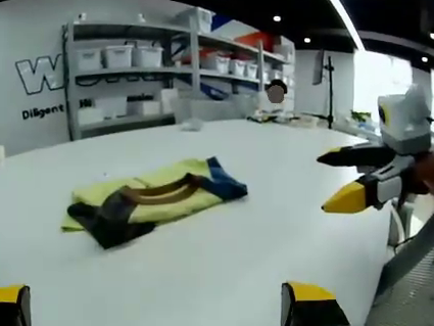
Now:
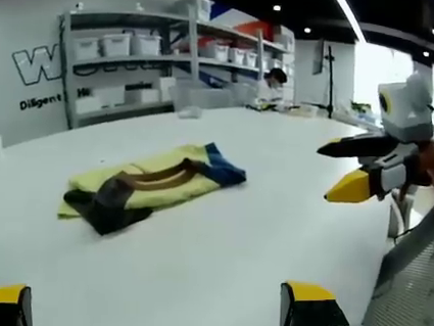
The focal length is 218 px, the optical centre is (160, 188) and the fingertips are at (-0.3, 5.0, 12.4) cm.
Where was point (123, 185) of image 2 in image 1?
[126, 199]
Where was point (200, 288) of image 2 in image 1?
[203, 300]
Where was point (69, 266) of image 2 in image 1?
[73, 278]
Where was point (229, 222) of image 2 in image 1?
[231, 236]
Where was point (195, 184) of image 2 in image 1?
[197, 199]
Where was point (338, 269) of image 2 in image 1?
[339, 278]
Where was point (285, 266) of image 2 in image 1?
[286, 275]
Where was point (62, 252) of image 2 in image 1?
[66, 265]
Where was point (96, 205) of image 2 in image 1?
[100, 220]
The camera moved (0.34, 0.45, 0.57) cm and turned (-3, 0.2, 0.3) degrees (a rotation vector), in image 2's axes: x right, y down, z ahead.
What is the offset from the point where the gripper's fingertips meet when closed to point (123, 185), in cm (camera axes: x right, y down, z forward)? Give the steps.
In image 1: (126, 199)
Lens distortion: small
Corrected for the turn = (126, 199) rotated by (3, -0.2, -0.3) degrees = (125, 188)
Disparity in y = 188 − 185 = 3 px, too small to triangulate
Depth ≈ 33.2 cm
Right of the camera ≈ -5.8 cm
Down from the camera ≈ -0.5 cm
From the fingertips = (right, down, depth) − fingertips = (-5.8, -0.5, 33.2) − (-0.3, 5.0, 12.4) = (-5.5, -5.5, 20.8) cm
Between the fingers? no
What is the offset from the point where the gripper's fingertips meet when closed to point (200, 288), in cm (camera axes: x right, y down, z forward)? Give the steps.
In image 1: (203, 300)
Lens distortion: too large to triangulate
Depth ≈ 19.8 cm
Right of the camera ≈ 4.0 cm
Down from the camera ≈ 10.0 cm
From the fingertips = (right, down, depth) − fingertips = (4.0, 10.0, 19.8) − (-0.3, 5.0, 12.4) = (4.3, 5.0, 7.4) cm
Between the fingers? no
